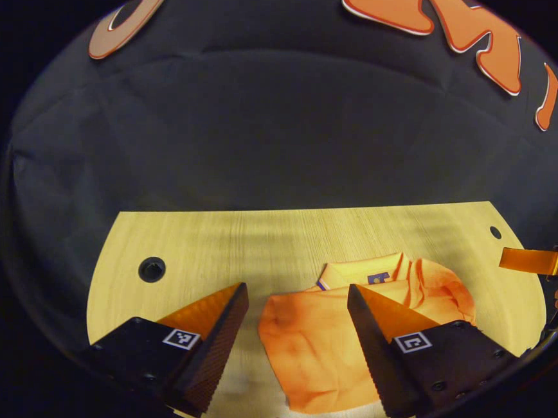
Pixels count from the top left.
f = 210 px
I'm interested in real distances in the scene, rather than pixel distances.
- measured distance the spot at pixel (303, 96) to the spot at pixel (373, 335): 275 mm
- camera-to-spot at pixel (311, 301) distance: 257 mm
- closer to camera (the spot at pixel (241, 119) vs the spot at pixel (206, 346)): the spot at pixel (206, 346)
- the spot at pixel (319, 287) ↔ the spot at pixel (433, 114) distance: 356 mm
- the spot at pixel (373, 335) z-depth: 80 mm
